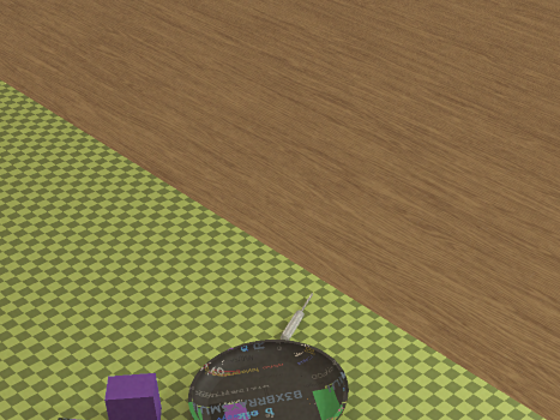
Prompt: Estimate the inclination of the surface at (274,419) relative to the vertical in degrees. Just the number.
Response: 90

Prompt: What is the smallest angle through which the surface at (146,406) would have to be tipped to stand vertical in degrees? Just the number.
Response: 0

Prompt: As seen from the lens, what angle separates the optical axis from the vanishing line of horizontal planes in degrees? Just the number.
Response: 32

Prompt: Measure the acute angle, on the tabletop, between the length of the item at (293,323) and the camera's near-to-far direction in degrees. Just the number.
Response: 24

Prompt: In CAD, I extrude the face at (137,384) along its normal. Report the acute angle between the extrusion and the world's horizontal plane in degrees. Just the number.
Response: 90

